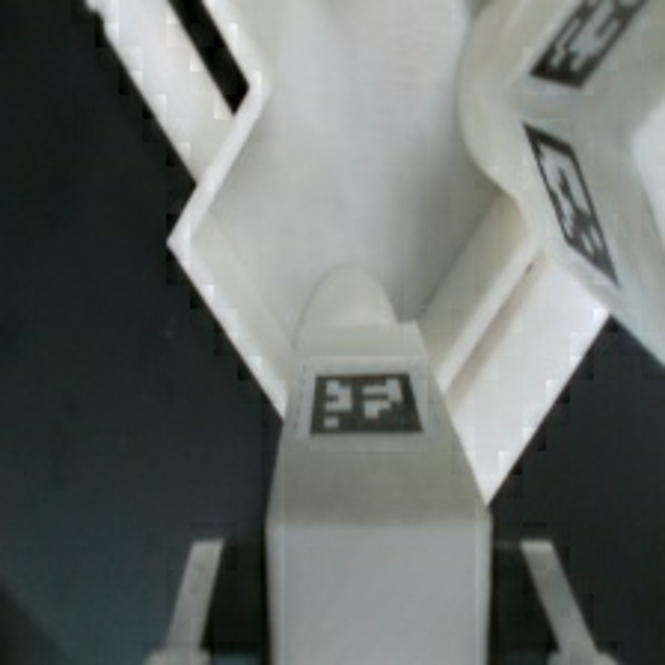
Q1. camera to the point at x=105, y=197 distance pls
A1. That's 14.2 cm.

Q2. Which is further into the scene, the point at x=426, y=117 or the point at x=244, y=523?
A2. That would be the point at x=244, y=523.

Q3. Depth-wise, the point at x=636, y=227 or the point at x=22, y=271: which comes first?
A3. The point at x=636, y=227, it seems.

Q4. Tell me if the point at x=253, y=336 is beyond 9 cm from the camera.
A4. yes

